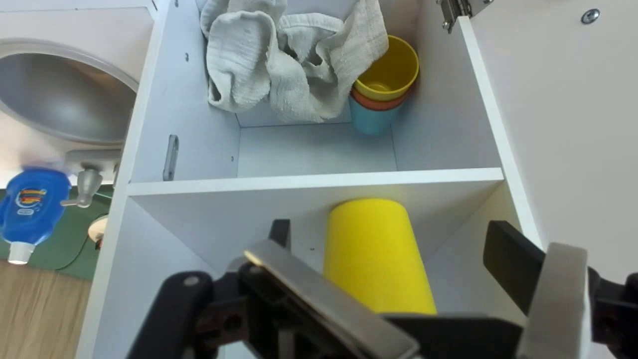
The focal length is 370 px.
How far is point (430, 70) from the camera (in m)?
0.37
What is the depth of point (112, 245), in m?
0.21
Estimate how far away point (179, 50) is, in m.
0.33
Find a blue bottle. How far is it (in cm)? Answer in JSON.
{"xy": [32, 211], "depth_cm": 47.7}
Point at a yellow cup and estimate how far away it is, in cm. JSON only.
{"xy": [386, 80], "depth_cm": 44.4}
